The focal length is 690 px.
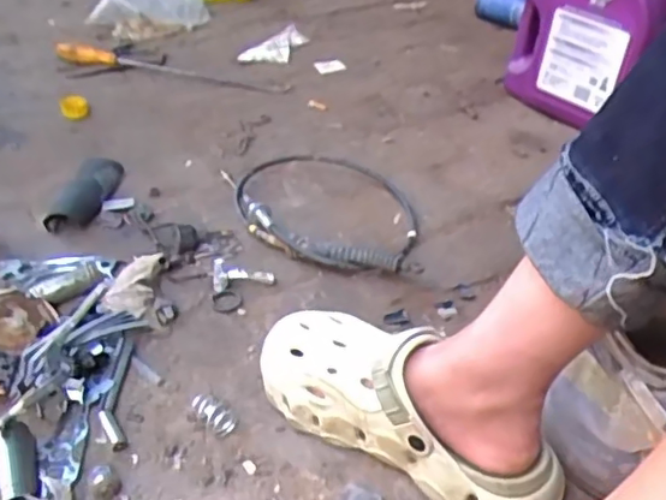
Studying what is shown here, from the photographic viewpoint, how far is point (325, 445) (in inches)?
22.23

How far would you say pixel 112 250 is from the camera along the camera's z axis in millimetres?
735

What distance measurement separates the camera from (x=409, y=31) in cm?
124.6

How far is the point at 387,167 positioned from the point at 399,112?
0.517 feet

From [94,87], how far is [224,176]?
267mm

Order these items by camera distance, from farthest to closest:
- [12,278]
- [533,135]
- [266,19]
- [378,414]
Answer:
1. [266,19]
2. [533,135]
3. [12,278]
4. [378,414]

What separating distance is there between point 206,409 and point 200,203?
29.4 centimetres

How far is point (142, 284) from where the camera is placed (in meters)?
0.667

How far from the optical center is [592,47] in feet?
3.151

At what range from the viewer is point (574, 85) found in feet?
3.336

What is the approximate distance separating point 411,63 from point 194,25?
35.9cm

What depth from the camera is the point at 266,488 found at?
1.761 ft

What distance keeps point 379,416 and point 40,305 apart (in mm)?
334

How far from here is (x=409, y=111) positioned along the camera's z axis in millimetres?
1017

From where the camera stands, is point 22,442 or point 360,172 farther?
point 360,172

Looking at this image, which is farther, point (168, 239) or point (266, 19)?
point (266, 19)

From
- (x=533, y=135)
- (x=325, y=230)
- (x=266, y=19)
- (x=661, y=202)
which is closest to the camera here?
(x=661, y=202)

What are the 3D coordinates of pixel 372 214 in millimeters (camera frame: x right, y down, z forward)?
(46, -42, 818)

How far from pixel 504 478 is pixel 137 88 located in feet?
2.378

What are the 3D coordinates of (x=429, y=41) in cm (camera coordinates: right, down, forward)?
(16.9, -36.4, 120.4)

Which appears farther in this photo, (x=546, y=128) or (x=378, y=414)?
(x=546, y=128)

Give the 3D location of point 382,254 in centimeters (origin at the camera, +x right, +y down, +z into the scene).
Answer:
(5.3, 0.4, 72.7)

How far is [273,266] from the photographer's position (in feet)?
2.383
